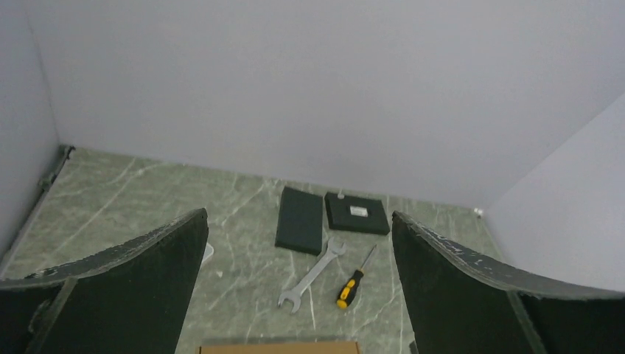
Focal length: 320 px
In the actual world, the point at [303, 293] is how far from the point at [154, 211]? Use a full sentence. From the point at [303, 293] to the point at [154, 211] it is 34.2 cm.
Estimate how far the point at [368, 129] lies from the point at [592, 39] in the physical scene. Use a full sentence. Measured point to point, the point at [592, 39] and the point at [368, 129] are 47.7 cm apart.
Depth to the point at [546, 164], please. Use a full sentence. The camera is separated from the point at [546, 164] by 88.3 cm.
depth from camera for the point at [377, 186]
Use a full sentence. In camera coordinates, the point at [377, 186] has a depth of 89.8 cm.
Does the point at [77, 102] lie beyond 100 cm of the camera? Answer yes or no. No.
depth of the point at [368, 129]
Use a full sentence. The point at [368, 129] is at a depth of 74.5 cm.
